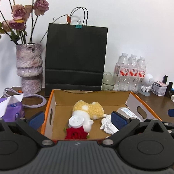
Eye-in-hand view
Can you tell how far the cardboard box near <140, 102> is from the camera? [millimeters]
344 millimeters
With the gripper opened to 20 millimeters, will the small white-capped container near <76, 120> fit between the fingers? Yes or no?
no
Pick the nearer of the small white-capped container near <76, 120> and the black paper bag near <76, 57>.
the small white-capped container
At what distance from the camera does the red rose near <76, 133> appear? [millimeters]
237 millimeters
